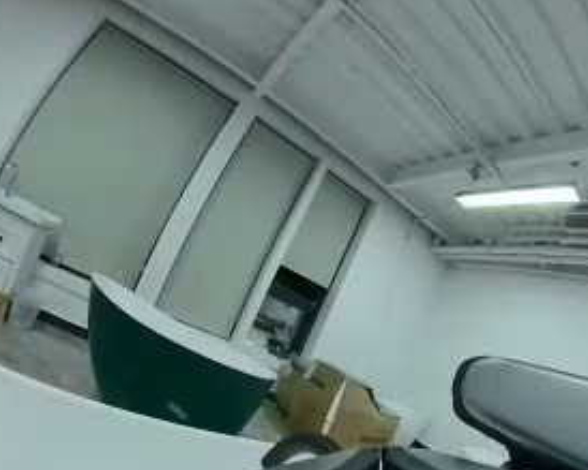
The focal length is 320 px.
the point at (174, 370) distance from lens: 1.60 m
depth gap the point at (290, 9) vs the point at (164, 383): 0.71 m
farthest of the point at (327, 241) and the point at (116, 106): the point at (327, 241)
the point at (168, 372) depth (from camera): 1.58 m
the point at (97, 159) z distance from camera: 2.84 m
